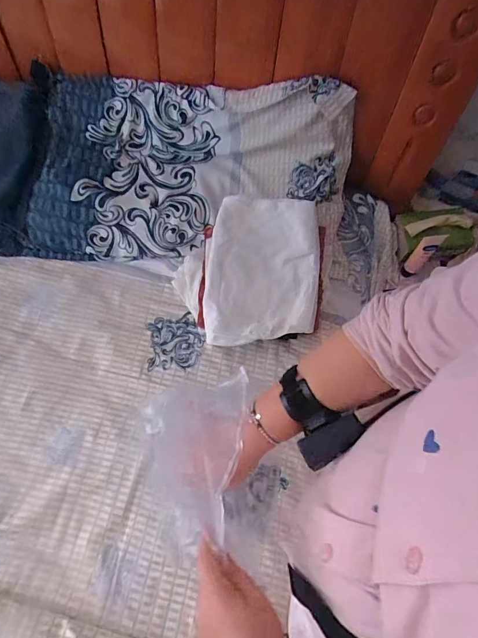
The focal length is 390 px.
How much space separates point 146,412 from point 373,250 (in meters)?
0.620

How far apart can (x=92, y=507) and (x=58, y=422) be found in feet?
0.544

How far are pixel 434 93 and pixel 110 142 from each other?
701 millimetres

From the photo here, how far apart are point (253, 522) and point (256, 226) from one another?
550 millimetres

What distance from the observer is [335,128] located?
2.626 ft

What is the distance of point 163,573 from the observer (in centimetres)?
64.6

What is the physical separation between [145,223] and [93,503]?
1.850 ft

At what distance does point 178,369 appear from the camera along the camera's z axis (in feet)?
2.617

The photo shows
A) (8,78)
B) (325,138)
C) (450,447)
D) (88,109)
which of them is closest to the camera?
(450,447)

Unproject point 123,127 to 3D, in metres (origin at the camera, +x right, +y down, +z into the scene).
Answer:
(-0.267, -0.443, 0.910)

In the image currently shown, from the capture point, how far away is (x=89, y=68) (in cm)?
92.6

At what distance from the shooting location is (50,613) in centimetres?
61.5

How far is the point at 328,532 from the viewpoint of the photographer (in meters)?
0.354

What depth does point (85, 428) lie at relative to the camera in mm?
747

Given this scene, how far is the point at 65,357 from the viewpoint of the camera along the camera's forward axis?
81.7 centimetres

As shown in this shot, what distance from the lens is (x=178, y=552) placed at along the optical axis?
0.649 metres

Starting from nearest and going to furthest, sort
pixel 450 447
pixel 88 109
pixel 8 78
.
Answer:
pixel 450 447
pixel 88 109
pixel 8 78

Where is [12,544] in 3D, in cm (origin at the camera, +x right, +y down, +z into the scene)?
(-37.1, 36.8, 66.7)

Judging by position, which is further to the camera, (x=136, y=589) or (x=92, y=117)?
(x=92, y=117)

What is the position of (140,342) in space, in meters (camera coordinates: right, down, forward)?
(-0.204, 0.047, 0.828)

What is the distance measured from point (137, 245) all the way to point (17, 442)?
1.493 feet

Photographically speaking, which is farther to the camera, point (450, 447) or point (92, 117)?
point (92, 117)

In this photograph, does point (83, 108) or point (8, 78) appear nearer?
point (83, 108)
